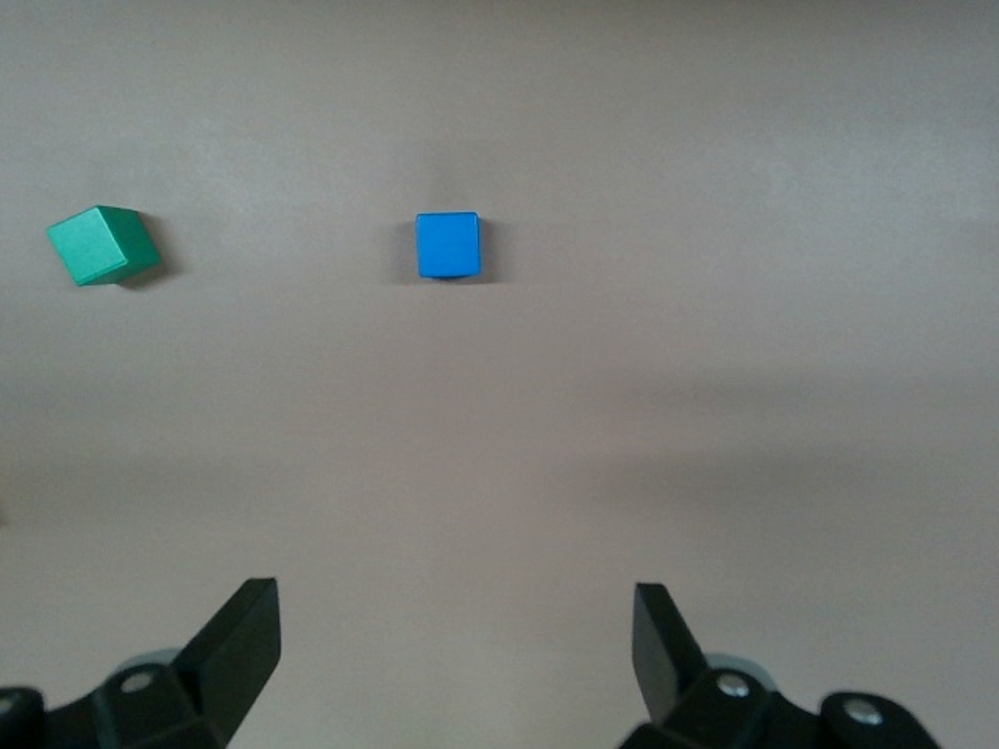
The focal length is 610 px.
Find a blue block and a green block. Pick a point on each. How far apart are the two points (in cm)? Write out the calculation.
Blue block: at (448, 247), depth ~ 47.6 cm
Green block: at (103, 247), depth ~ 47.7 cm
Offset in the image plane ~ 27.6 cm
Depth offset = 47.7 - 47.6 = 0.1 cm
Distance = sqrt(offset in the image plane**2 + depth offset**2) = sqrt(27.6**2 + 0.1**2) = 27.6 cm
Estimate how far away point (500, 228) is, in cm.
52.7
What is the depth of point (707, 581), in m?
0.59
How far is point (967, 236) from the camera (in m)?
0.53
